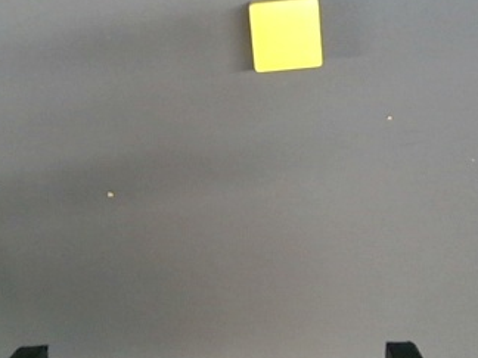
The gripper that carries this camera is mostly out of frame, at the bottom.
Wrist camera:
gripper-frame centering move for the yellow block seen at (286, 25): Right by 4 cm, up by 12 cm.
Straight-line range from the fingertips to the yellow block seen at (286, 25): 28 cm.
